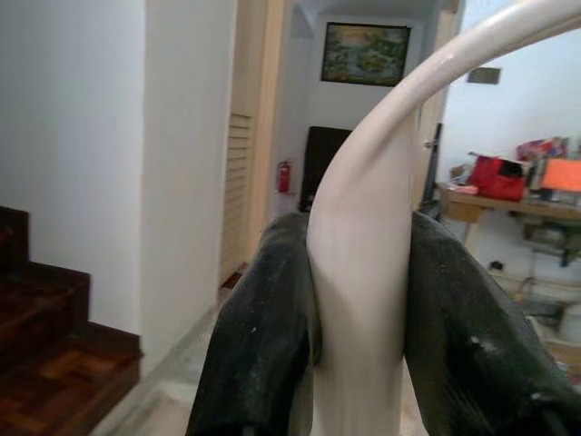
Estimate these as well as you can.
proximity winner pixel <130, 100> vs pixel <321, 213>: pixel <321, 213>
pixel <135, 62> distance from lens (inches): 35.3
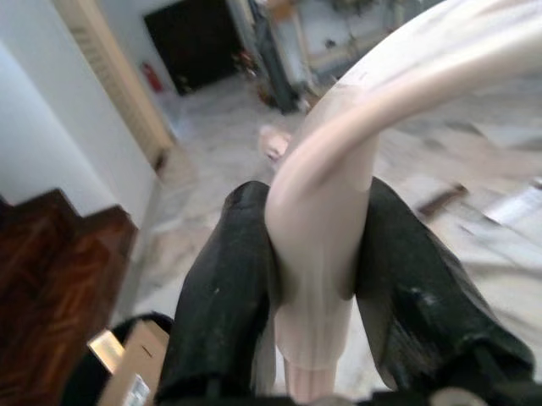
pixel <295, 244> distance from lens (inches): 2.6
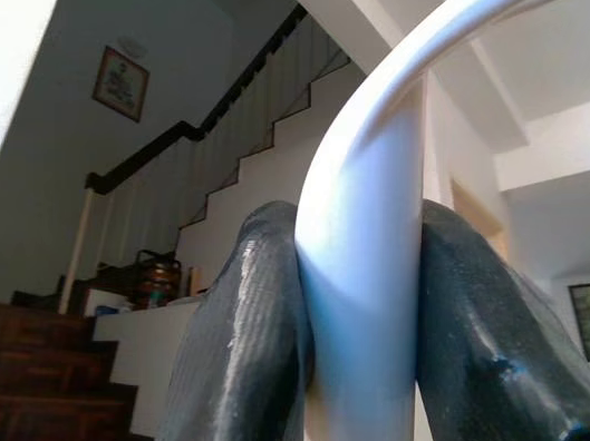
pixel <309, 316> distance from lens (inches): 3.0
